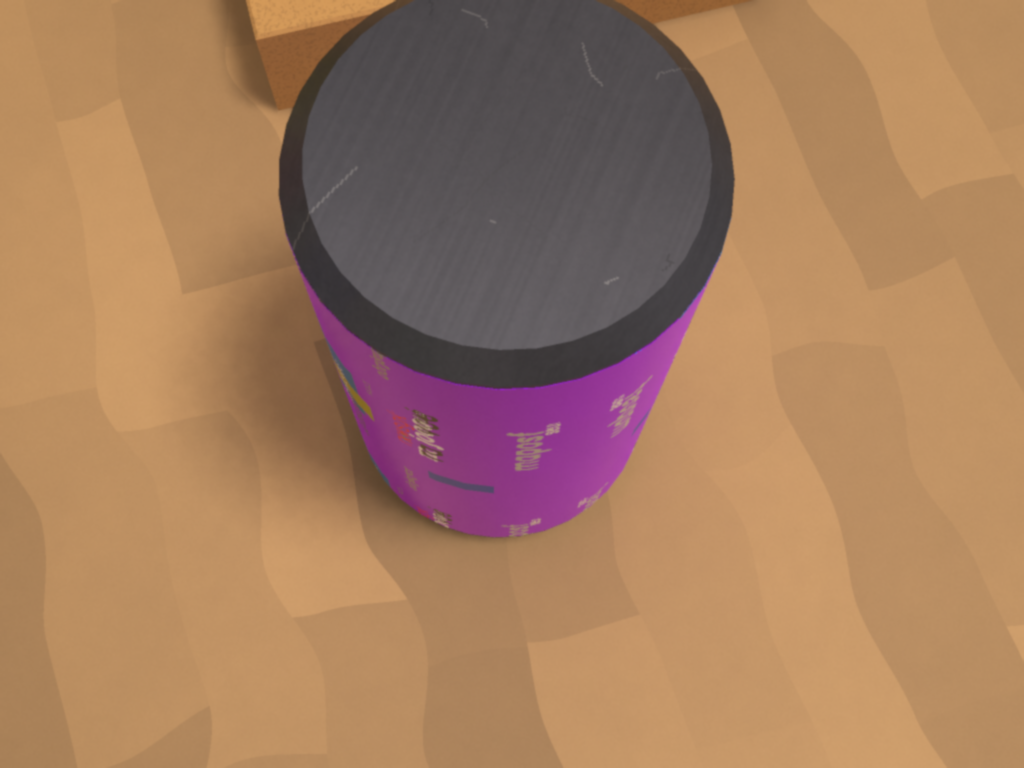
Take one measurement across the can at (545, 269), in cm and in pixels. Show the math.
Real size ~ 5.8 cm
Opposite edges: (299, 269), (714, 269)
Size in the image = 714 - 299 = 415 px
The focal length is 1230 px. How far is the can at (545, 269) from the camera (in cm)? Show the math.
Distance from the camera = focal length * real size / size in the image = 1230 * 5.8 / 415 = 17.2 cm
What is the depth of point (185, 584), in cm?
27.6
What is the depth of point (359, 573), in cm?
27.8
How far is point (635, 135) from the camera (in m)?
0.175
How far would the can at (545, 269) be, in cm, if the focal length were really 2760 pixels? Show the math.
Distance from the camera = focal length * real size / size in the image = 2760 * 5.8 / 415 = 38.6 cm
